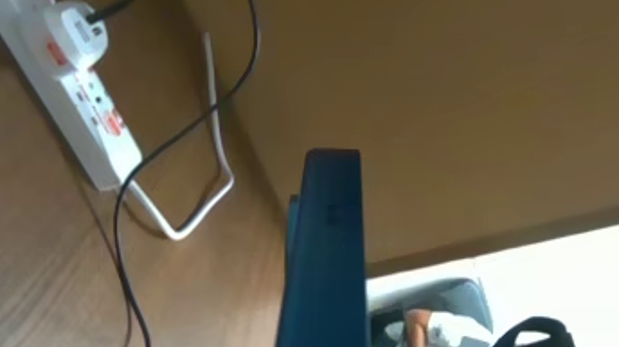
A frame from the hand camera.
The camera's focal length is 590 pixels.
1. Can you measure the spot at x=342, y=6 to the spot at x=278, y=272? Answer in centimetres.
It's about 38.8 cm.
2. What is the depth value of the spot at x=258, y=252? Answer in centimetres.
Its depth is about 81.3 cm.
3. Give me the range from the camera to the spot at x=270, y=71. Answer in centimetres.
The camera is 87.3 cm from the spot at x=270, y=71.
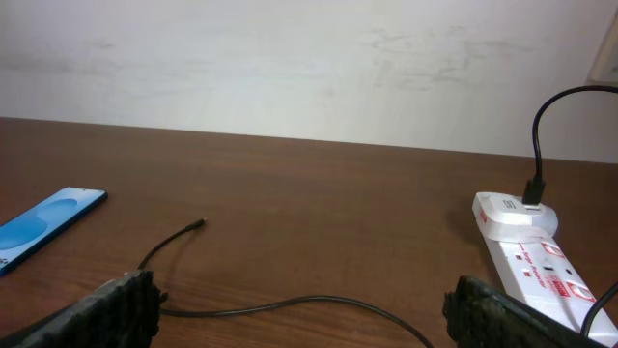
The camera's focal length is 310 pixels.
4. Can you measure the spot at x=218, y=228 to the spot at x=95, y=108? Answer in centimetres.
It's about 52.8 cm.
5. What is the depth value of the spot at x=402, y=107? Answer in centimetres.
Its depth is about 56.3 cm.
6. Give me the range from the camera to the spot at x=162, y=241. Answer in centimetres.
The camera is 37.0 cm from the spot at x=162, y=241.
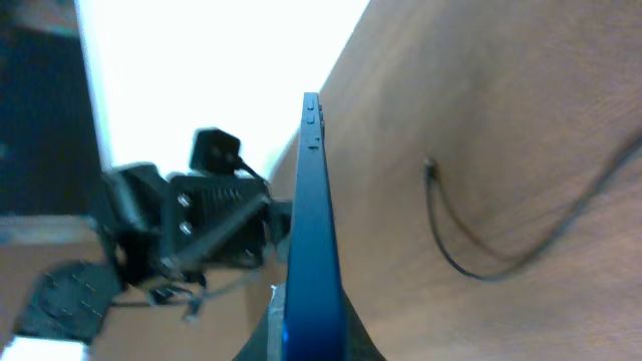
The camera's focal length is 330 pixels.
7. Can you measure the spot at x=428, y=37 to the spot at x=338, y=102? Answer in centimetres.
It's about 20.7 cm.
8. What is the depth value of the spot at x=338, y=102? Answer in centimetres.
Its depth is about 56.4 cm.
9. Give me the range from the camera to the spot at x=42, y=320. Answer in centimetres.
The camera is 26.6 cm from the spot at x=42, y=320.
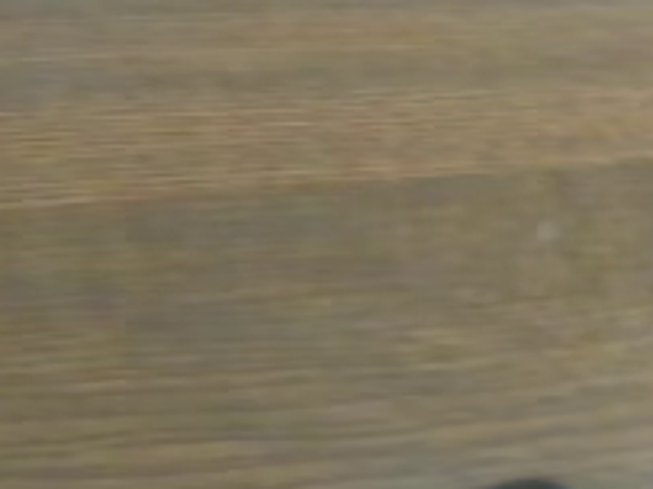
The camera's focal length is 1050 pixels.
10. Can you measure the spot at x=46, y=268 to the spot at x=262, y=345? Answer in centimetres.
It's about 7.4 cm.
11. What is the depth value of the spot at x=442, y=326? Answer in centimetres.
Its depth is about 34.6 cm.
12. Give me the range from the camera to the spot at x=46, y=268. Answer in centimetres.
The camera is 34.1 cm from the spot at x=46, y=268.
